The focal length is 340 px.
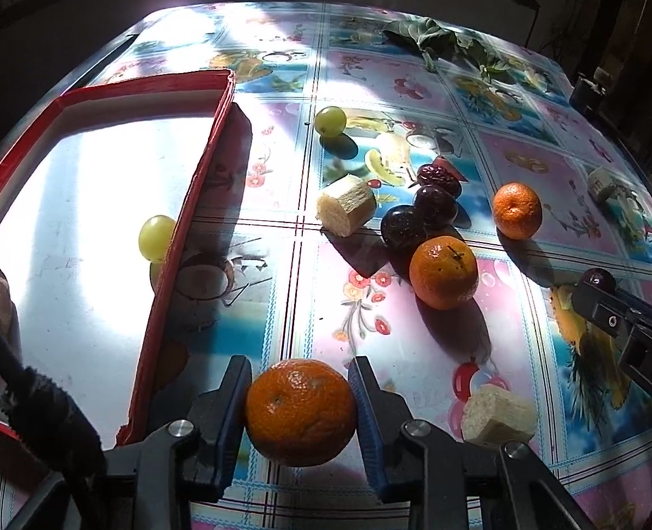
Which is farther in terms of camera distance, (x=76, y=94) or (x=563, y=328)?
(x=76, y=94)

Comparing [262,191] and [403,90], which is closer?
[262,191]

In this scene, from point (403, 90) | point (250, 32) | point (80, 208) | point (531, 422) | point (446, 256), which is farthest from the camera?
point (250, 32)

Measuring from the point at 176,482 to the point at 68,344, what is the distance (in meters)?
0.127

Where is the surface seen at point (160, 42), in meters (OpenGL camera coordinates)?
(-0.235, 0.334, -0.372)

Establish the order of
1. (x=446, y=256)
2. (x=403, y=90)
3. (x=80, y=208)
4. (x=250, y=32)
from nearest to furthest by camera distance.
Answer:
(x=446, y=256) < (x=80, y=208) < (x=403, y=90) < (x=250, y=32)

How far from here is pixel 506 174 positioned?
245 mm

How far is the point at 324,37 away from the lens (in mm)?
379

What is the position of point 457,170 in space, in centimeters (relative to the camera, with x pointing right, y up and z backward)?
(10.2, 7.3, -23.8)

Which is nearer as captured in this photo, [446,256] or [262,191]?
[446,256]

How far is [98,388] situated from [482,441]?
0.176m

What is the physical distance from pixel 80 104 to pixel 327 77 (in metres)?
0.254

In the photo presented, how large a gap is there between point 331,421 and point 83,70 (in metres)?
0.527

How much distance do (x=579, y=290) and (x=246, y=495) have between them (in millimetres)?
201

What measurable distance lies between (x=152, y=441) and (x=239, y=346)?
0.083m

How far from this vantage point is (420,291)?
0.160 meters

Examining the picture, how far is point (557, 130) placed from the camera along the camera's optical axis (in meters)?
0.323

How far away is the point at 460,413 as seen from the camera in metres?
0.140

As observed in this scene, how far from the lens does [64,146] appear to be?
0.735 feet

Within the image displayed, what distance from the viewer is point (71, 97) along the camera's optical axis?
9.22 inches

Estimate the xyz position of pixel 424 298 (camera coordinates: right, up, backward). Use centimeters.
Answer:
(4.9, -1.6, -16.0)

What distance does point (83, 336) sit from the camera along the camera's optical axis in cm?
13.7

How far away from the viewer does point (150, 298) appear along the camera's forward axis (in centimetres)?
15.5
